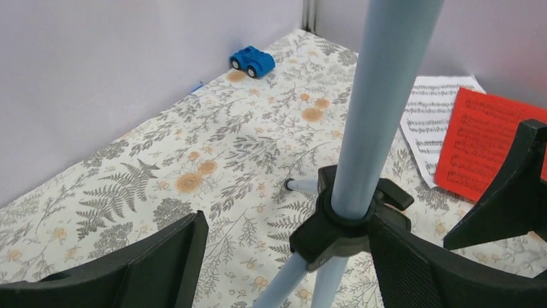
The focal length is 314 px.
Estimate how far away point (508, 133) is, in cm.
56.7
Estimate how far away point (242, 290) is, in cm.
39.7
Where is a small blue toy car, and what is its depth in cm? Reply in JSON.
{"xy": [252, 61], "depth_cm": 66.1}
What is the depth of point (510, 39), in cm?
58.8
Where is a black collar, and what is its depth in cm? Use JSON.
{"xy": [343, 218], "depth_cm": 15.2}
